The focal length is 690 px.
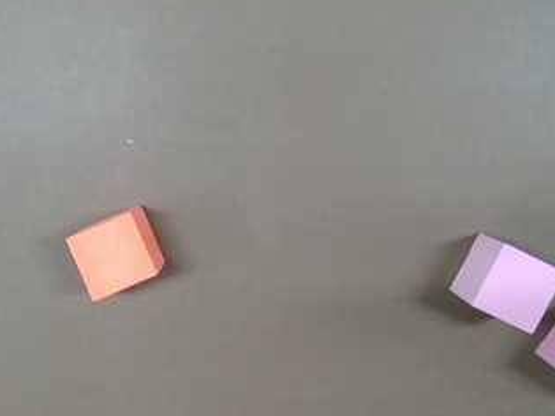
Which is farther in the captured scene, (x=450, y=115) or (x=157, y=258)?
(x=450, y=115)

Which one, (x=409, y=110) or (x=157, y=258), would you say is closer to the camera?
(x=157, y=258)

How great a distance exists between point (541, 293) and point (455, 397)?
0.467 ft

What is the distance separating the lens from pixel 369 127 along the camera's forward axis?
2.103 feet

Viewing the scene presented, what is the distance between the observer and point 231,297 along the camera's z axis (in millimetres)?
650

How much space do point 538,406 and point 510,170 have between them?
0.232m

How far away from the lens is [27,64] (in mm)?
618

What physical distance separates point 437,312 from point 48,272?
374 mm

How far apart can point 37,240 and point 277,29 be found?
0.299 meters

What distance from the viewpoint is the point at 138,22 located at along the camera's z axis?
0.619 meters

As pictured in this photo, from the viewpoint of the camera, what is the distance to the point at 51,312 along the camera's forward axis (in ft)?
2.109

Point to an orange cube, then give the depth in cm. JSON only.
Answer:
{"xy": [113, 254], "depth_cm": 58.2}

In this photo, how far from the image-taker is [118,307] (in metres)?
0.646

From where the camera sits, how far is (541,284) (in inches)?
23.60

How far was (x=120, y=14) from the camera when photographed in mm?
617

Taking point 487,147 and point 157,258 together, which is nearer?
point 157,258

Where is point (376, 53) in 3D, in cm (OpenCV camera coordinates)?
(8.9, -14.1, 63.4)

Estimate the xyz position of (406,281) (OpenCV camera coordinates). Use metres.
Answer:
(0.121, 0.069, 0.658)
